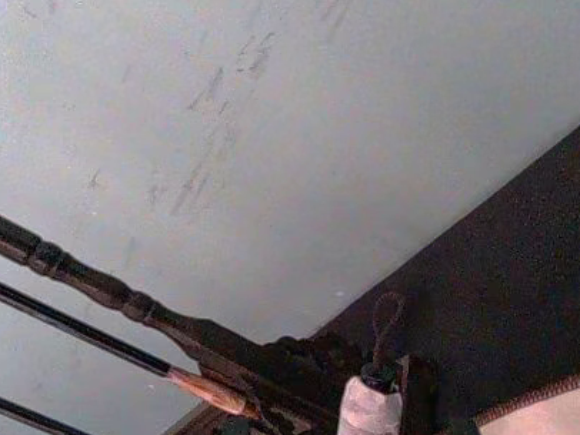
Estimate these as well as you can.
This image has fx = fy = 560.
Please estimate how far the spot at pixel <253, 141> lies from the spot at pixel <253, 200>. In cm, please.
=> Somewhere around 5.1 cm.
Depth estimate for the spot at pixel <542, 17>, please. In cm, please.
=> It's 28.4 cm away.
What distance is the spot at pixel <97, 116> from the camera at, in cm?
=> The camera is 38.3 cm from the spot at pixel <97, 116>.
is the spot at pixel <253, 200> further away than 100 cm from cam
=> No
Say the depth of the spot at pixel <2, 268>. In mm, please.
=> 526 mm or so.
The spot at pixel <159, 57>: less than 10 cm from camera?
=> No
